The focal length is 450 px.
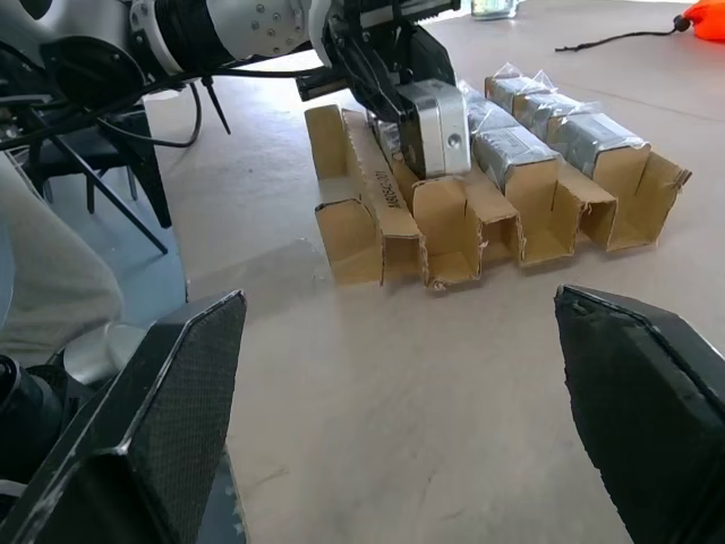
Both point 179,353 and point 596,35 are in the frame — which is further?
point 596,35

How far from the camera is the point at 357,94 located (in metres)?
0.248

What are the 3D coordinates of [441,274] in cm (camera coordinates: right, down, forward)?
(3.9, 0.2, 20.7)

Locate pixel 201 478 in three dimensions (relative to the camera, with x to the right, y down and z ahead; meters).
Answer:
(-0.025, 0.034, 0.072)

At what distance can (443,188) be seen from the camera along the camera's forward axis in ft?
0.670

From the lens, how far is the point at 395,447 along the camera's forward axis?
0.495 feet

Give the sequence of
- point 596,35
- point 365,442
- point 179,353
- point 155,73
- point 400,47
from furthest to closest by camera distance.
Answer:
1. point 596,35
2. point 155,73
3. point 400,47
4. point 365,442
5. point 179,353

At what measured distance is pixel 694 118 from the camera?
326 mm

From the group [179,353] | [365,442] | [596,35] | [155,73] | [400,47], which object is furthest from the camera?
[596,35]

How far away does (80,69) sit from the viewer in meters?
0.299

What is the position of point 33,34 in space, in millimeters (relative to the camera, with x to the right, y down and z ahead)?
(-205, -150, 282)

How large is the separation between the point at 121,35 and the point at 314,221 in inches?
7.29

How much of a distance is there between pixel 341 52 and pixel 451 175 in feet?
0.313

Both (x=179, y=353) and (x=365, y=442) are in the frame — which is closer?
(x=179, y=353)

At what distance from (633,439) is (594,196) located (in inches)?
6.23

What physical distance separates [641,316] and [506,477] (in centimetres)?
8.5

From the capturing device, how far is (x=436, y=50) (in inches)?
9.52

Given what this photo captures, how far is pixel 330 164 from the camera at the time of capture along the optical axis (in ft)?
1.051

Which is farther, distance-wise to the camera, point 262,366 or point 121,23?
point 121,23

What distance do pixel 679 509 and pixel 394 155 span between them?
0.682 ft

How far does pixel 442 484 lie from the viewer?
0.138 metres

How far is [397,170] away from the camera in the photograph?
239mm
